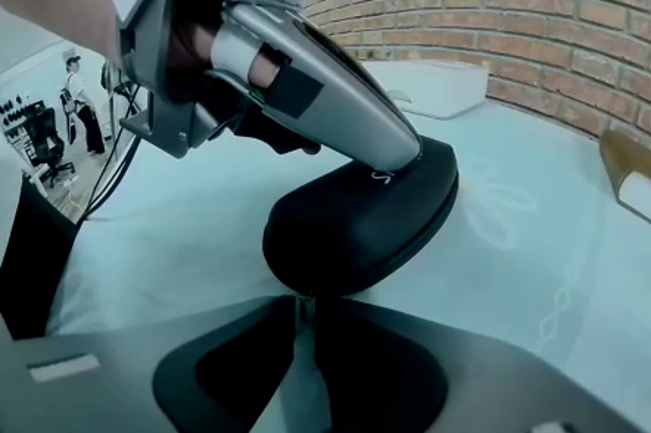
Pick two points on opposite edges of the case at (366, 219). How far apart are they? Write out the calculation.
Actual size ≈ 6.2 cm
Opposite edges: (340, 166), (393, 272)
Apparent size = √((393 − 340)² + (272 − 166)²) = 119 px
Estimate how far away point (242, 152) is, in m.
0.30
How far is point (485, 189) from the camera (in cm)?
17.9
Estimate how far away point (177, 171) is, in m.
0.27
